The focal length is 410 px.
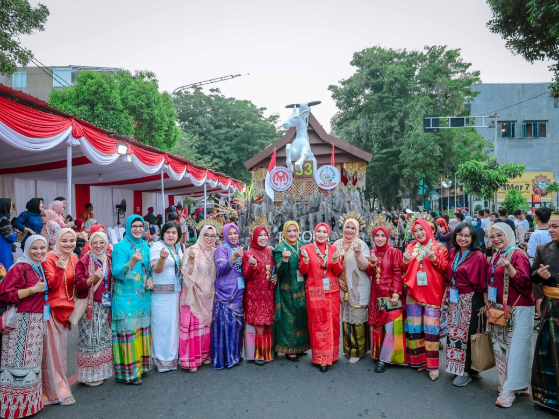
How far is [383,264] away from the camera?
176 inches

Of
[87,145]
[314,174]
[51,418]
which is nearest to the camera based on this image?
[51,418]

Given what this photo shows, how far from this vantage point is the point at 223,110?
31529 millimetres

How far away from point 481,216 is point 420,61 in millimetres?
15620

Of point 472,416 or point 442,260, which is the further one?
point 442,260

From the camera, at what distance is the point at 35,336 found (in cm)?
345

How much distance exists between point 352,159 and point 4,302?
10236 mm

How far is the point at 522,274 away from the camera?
3561mm

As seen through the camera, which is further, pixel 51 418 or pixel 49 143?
pixel 49 143

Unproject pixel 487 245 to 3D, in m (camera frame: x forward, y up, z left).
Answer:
(8.39, -0.74, -4.31)

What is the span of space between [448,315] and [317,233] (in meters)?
1.58

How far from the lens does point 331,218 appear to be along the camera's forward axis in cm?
928

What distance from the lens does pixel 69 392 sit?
12.1 feet

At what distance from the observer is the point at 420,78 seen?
22.1 metres

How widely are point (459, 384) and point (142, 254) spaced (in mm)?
3433

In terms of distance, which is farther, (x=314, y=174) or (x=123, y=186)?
(x=123, y=186)

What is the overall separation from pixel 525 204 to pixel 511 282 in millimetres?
12440

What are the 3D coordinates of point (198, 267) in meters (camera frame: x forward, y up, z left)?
(4.50, -0.64, 0.90)

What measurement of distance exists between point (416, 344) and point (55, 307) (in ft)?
11.7

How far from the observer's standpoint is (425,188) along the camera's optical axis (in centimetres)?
2274

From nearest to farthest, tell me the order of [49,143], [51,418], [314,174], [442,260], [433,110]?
[51,418], [442,260], [49,143], [314,174], [433,110]

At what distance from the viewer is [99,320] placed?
3950 millimetres

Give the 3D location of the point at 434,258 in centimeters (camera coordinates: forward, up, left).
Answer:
(418, -51, -159)
